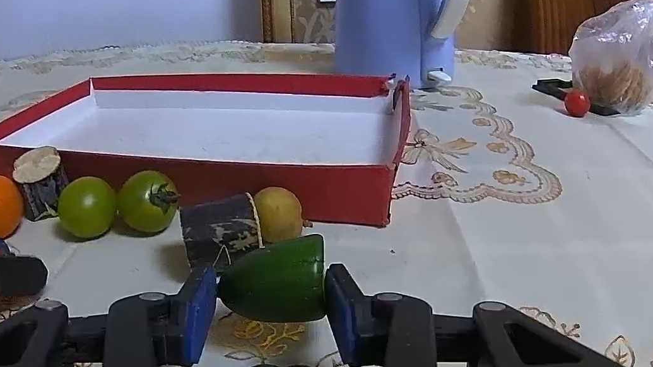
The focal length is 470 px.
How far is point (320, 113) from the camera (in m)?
0.417
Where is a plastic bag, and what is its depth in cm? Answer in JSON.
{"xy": [620, 50], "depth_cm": 36.5}
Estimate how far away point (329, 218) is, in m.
0.253
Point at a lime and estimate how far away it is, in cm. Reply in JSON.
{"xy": [87, 203], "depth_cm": 24.0}
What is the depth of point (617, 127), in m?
0.371
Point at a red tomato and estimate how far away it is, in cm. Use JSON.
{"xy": [578, 104], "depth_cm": 39.9}
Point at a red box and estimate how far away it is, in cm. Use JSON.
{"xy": [325, 138], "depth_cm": 36.9}
